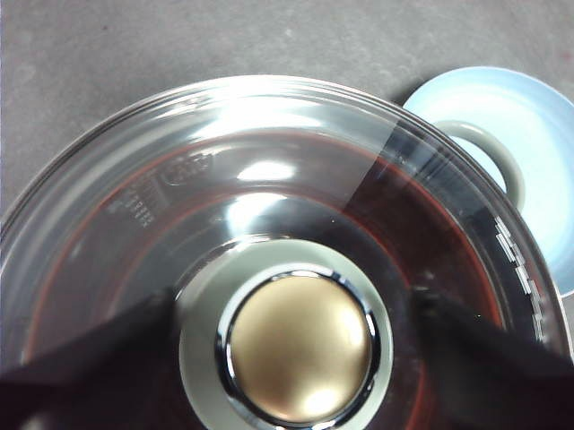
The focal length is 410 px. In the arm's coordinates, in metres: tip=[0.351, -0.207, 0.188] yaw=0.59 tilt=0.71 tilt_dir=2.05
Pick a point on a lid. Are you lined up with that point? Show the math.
Lid: at (220, 188)
Going straight down, the gripper lands at: (293, 297)
Gap right in the picture: about -0.030 m
Gap up in the picture: about 0.054 m
Picture right, in the arm's axes = (cos(yaw), sin(yaw)) = (cos(0.59), sin(0.59)) = (0.831, 0.556)
Picture up, in the arm's axes = (-sin(yaw), cos(yaw)) = (-0.556, 0.831)
Move = gap right * picture right + gap up * picture up = -0.030 * (0.831, 0.556) + 0.054 * (-0.556, 0.831) = (-0.055, 0.028) m
New position = tip + move = (0.351, -0.207) + (-0.055, 0.028) = (0.296, -0.179) m
Distance to move = sqrt((-0.055)^2 + 0.028^2) = 0.062 m
Lined up (within 0.02 m)? 0.062 >= 0.02, so no
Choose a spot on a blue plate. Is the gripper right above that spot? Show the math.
Blue plate: at (507, 103)
Going straight down, the gripper lands at: (293, 297)
Gap right in the picture: about 0.213 m
Gap up in the picture: about 0.205 m
Picture right, in the arm's axes = (cos(yaw), sin(yaw)) = (cos(0.59), sin(0.59)) = (0.831, 0.556)
Picture up, in the arm's axes = (-sin(yaw), cos(yaw)) = (-0.556, 0.831)
Move = gap right * picture right + gap up * picture up = 0.213 * (0.831, 0.556) + 0.205 * (-0.556, 0.831) = (0.063, 0.289) m
New position = tip + move = (0.351, -0.207) + (0.063, 0.289) = (0.414, 0.082) m
Distance to move = sqrt(0.063^2 + 0.289^2) = 0.296 m
Lined up (within 0.02 m)? 0.296 >= 0.02, so no
